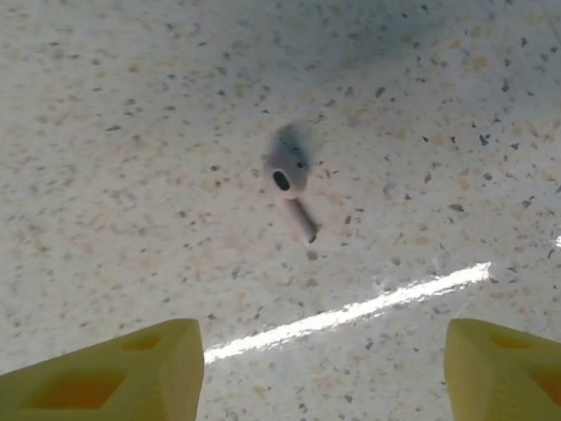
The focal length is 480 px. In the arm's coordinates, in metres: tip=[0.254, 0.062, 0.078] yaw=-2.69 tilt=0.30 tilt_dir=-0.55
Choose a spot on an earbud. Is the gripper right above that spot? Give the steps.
Earbud: at (286, 175)
Spot straight below the gripper: (355, 229)
Error right in the picture ≈ -0.019 m
Error up in the picture ≈ 0.020 m
Picture right, in the arm's axes = (cos(yaw), sin(yaw)) = (cos(-2.69), sin(-2.69)) = (-0.900, -0.436)
Picture up, in the arm's axes = (-sin(yaw), cos(yaw)) = (0.436, -0.900)
Move = error right × picture right + error up × picture up = -0.019 × (-0.900, -0.436) + 0.020 × (0.436, -0.900) = (0.026, -0.010) m
Goal = tip + move = (0.254, 0.062) + (0.026, -0.010) = (0.280, 0.052) m
Length of the move = √(0.026² + (-0.010)²) = 0.028 m
Lined up (within 0.02 m)? 0.028 ≥ 0.02, so no
